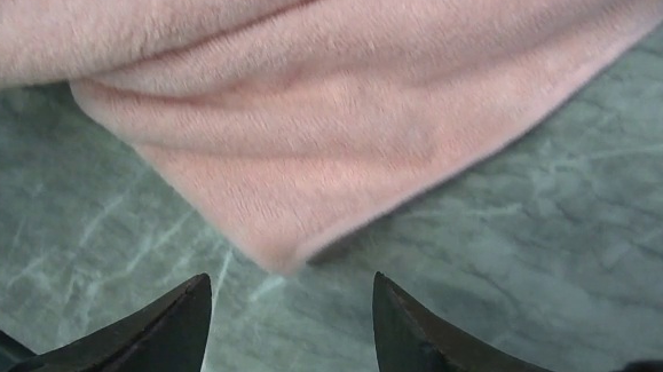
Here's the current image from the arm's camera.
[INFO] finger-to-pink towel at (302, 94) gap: 7.0 cm
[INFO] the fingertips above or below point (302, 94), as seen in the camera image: below
